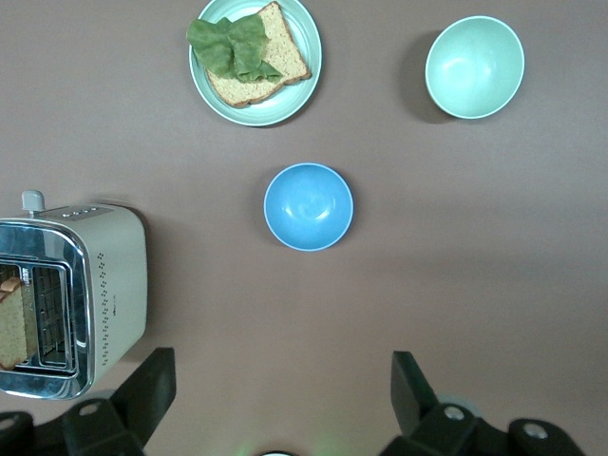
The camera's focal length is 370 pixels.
[request] Next target the blue bowl @ <309, 199>: what gripper-frame move gets the fingertips there in mm? Tell me briefly.
[reply] 13mm to the right, 77mm up and 443mm forward, relative to the hand.
